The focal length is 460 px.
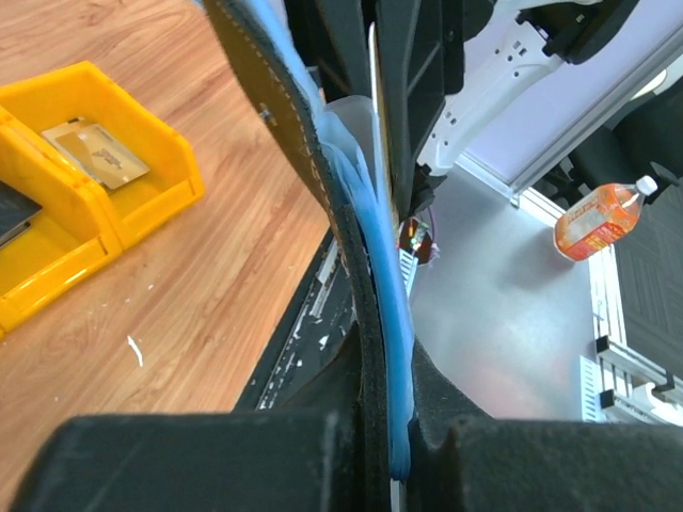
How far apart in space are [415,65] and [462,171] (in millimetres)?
728

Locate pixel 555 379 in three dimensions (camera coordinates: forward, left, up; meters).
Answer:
(0.687, -0.335, -0.193)

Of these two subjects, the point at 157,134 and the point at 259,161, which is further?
the point at 259,161

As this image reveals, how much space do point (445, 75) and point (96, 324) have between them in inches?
16.12

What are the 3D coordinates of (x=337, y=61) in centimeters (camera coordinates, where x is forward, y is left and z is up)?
(14.2, 0.1, 5.9)

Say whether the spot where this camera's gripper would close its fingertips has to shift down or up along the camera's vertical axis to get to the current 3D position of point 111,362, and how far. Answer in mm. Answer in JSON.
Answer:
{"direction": "down", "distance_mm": 79}

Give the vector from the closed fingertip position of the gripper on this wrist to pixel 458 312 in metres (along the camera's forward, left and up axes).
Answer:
(0.520, -0.159, -0.063)

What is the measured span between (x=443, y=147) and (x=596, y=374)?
0.483 m

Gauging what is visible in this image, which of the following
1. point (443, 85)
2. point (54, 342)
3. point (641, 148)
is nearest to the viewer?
point (443, 85)

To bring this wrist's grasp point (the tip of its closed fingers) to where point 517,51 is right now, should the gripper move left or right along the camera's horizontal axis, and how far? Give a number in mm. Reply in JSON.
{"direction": "right", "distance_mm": 171}

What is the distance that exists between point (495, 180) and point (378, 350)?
0.869 m

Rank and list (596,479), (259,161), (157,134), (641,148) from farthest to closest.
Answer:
1. (641,148)
2. (259,161)
3. (157,134)
4. (596,479)

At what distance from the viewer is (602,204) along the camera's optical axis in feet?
2.568

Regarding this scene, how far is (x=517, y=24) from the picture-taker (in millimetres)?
461

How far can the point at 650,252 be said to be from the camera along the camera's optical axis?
2.820m

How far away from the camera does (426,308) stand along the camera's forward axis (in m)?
0.645

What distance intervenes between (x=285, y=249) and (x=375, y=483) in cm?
52.4

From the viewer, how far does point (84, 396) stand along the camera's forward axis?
42.5 cm

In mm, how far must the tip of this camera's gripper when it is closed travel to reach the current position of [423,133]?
69

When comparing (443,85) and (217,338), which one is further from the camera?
(217,338)

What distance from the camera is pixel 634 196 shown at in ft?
2.475

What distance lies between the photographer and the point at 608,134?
2269mm

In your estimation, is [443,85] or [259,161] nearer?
[443,85]

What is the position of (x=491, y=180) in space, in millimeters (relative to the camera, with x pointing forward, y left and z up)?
(879, -294, 147)

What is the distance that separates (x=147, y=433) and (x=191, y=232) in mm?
540

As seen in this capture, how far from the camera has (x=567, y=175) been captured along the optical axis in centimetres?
234.4

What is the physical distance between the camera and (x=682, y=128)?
2080 millimetres
